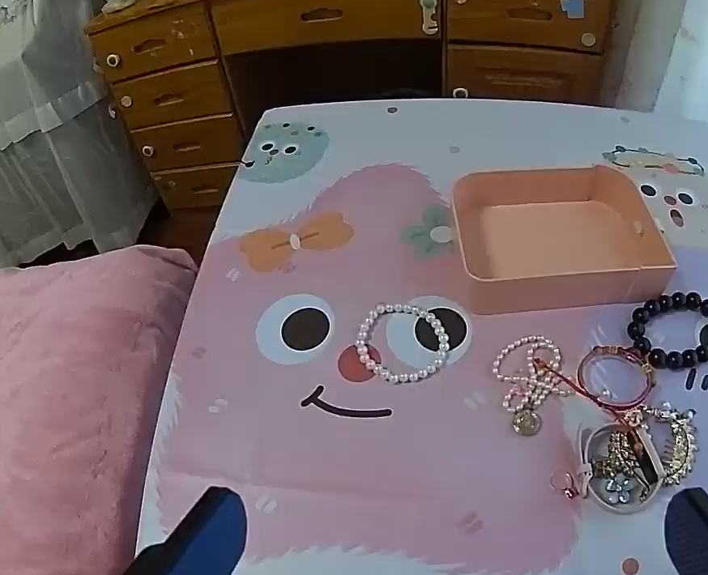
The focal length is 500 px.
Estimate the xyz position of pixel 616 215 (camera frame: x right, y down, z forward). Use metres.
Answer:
(0.252, -0.078, 0.436)

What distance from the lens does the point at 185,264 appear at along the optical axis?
77.3 cm

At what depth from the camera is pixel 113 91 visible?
1117mm

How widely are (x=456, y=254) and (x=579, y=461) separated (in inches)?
8.32

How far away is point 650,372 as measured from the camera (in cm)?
33.1

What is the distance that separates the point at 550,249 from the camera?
0.428 metres

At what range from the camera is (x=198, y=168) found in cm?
131.3

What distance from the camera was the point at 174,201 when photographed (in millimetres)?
1423

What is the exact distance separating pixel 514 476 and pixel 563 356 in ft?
0.350

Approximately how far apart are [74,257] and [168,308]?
3.430 ft

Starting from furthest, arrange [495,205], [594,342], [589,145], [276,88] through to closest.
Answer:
[276,88] → [589,145] → [495,205] → [594,342]

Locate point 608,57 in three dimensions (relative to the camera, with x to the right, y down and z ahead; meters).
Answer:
(0.522, -0.526, 0.904)

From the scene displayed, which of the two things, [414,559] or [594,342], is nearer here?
[414,559]

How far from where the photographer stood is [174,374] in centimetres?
41.4

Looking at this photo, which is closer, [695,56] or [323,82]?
[695,56]

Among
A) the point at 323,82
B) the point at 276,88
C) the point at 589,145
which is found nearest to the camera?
the point at 589,145

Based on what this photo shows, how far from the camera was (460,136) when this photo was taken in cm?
54.8

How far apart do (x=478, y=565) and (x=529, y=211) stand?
0.326 m

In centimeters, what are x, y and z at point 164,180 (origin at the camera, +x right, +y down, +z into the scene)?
(-56.0, -31.9, 136.2)

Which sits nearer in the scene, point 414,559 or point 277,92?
point 414,559

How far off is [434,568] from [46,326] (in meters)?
0.652

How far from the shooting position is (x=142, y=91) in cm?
111.7

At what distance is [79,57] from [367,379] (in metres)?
1.244
